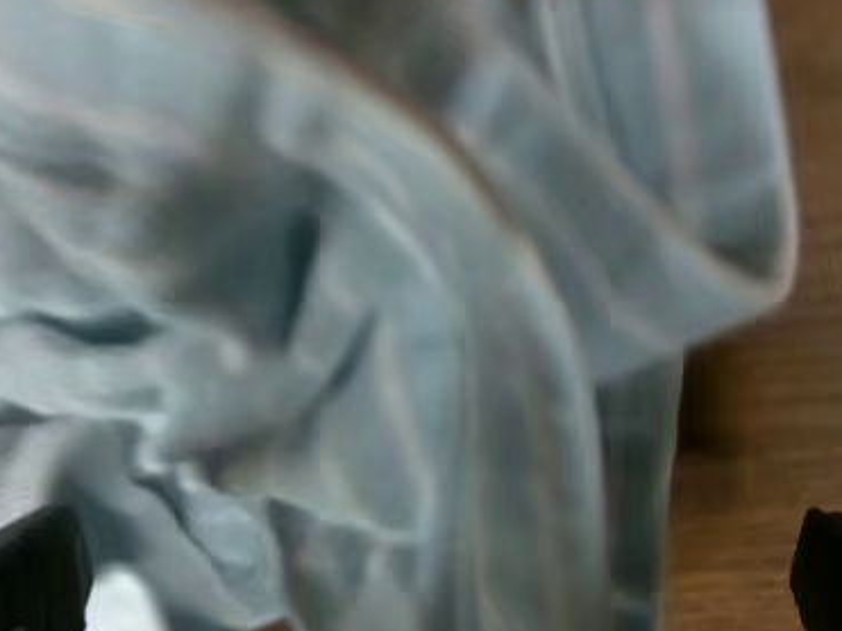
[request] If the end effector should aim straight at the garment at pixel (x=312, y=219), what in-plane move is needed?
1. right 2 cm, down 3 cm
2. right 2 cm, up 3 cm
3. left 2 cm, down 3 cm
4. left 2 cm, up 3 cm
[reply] 4. left 2 cm, up 3 cm
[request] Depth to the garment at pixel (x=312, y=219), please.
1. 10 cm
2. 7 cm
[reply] 1. 10 cm
